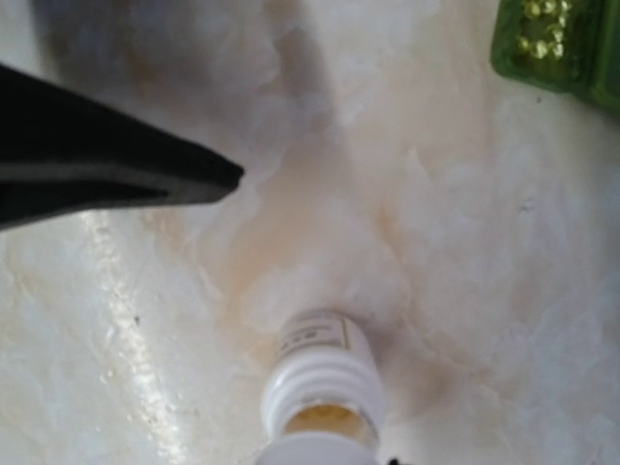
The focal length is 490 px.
3D distance between the surface at (354, 270) and the surface at (211, 296) - 4.8 cm.
distance camera to the surface at (434, 211) - 15.8 cm.
the surface at (286, 260) depth (from camera) - 16.1 cm.
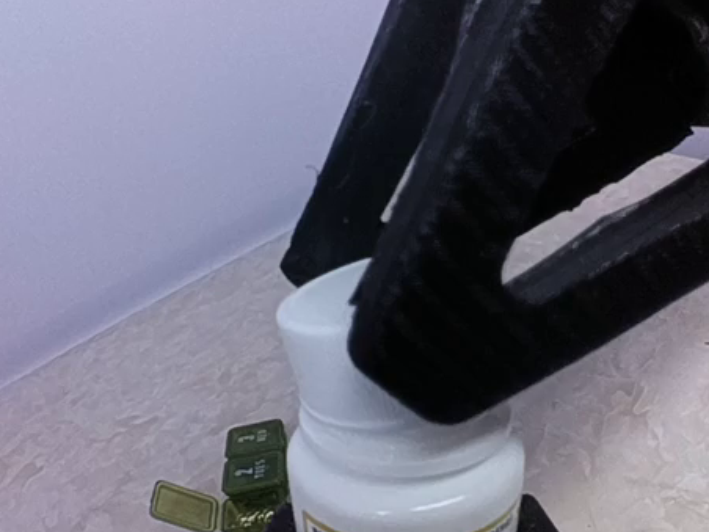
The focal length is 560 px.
3D distance between the surface at (69, 24) and the surface at (323, 22) - 32.7 cm.
distance camera to the surface at (323, 22) - 68.5 cm.
the surface at (69, 24) depth (from camera) - 52.6 cm.
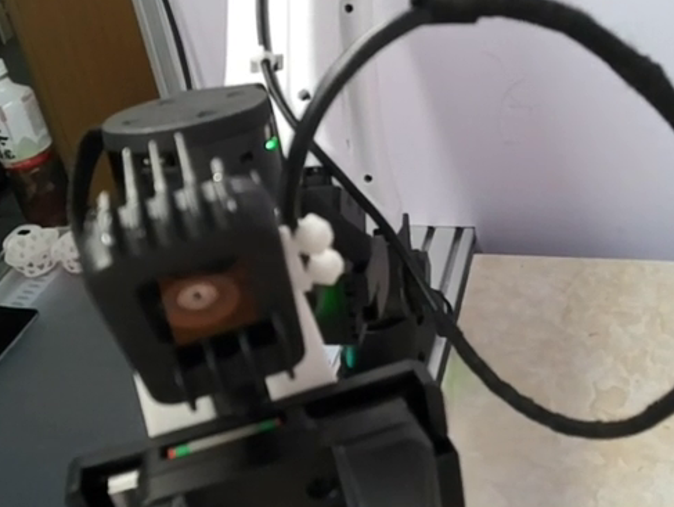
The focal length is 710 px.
3D distance between the surface at (2, 471) and the surface at (375, 394) - 48.8 cm.
distance camera to the surface at (11, 238) - 84.3 cm.
the surface at (263, 308) depth (from camera) - 13.2 cm.
